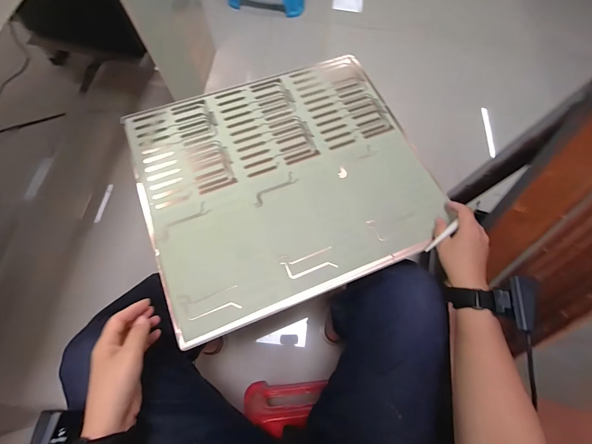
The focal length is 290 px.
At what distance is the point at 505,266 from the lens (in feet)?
1.801

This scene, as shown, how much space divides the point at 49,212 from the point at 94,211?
115 millimetres

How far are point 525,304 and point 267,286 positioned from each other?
0.335 metres

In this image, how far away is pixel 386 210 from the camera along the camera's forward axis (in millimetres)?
490

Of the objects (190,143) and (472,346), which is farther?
(190,143)

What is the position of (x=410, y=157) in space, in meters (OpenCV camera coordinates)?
(0.208, -0.118, 0.526)

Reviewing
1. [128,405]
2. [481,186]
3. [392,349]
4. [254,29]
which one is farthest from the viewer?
[254,29]

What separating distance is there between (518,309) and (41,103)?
1.642 m

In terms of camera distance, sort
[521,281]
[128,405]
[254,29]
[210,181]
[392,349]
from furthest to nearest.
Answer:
[254,29] > [210,181] > [392,349] > [521,281] > [128,405]

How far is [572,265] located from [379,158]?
33.2 centimetres

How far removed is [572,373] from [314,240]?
0.770 metres

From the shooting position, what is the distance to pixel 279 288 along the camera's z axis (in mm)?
442

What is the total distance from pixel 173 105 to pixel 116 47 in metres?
0.802

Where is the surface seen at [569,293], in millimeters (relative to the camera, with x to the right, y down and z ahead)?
(396, 104, 421)

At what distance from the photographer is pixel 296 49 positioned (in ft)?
4.141

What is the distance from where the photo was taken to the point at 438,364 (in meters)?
0.407

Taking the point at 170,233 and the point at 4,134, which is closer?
the point at 170,233

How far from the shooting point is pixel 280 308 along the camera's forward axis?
43.6 centimetres

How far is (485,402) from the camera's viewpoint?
34.3cm

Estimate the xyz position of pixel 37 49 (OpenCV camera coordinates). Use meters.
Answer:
(-0.963, -0.641, 1.080)

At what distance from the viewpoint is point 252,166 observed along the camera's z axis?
516 mm

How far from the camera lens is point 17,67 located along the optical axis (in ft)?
3.453

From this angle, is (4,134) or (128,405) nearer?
(128,405)
